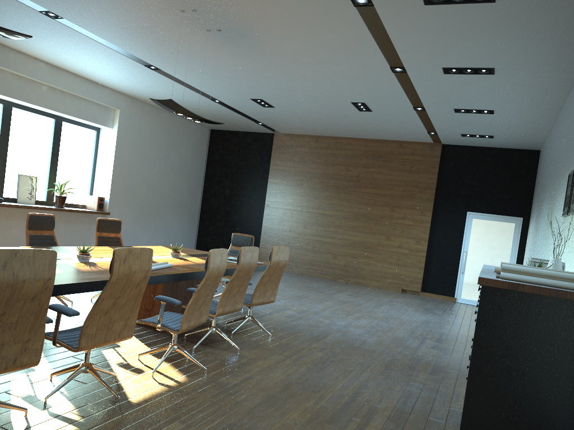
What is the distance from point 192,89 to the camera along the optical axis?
9795 millimetres

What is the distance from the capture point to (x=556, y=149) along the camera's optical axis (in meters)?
7.59

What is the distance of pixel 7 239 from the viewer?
906cm

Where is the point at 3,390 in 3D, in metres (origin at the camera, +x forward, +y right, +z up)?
(3.50, -2.00, -1.08)

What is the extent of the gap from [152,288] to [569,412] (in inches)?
168

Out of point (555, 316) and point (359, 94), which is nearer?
point (555, 316)

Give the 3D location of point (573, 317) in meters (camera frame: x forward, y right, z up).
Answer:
(3.36, 1.94, -0.54)

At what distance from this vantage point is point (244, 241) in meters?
7.73

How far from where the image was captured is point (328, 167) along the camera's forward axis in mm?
12949

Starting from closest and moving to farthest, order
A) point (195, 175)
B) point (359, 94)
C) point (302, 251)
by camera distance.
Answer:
point (359, 94) < point (302, 251) < point (195, 175)

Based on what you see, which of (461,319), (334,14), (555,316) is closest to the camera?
(555,316)

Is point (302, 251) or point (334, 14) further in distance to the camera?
point (302, 251)

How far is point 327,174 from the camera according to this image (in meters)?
13.0

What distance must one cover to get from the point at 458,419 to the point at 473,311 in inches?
279

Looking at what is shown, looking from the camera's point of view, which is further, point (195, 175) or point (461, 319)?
point (195, 175)

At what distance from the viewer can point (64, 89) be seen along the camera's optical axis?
379 inches

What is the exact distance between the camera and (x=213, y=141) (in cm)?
1439

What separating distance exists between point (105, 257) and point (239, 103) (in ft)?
20.1

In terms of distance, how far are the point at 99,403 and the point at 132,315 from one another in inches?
25.6

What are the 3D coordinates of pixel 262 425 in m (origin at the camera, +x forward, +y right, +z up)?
(3.50, -0.18, -1.32)

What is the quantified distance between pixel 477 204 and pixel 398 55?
6306mm

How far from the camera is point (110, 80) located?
9.95 m

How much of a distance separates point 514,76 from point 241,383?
5319 mm
